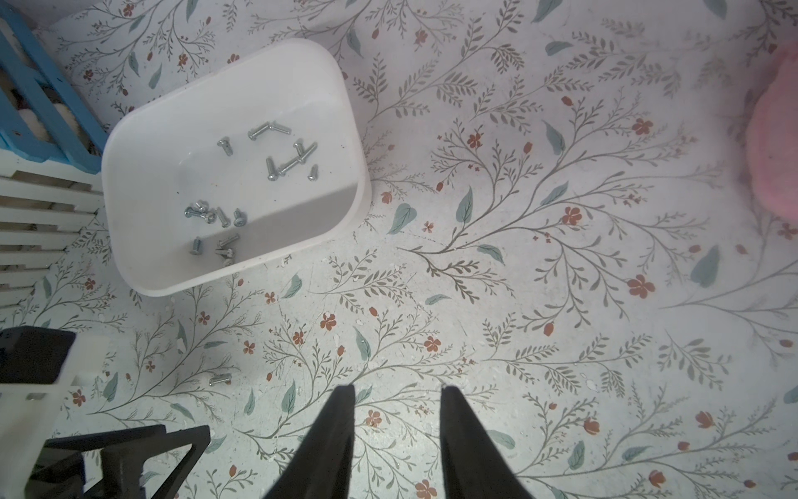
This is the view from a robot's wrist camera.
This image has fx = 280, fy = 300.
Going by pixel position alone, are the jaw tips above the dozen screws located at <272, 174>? no
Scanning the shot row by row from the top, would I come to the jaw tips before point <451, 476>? yes
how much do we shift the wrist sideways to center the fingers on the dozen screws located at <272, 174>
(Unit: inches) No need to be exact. left by 5 in
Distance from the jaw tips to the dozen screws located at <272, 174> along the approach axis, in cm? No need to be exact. 23 cm
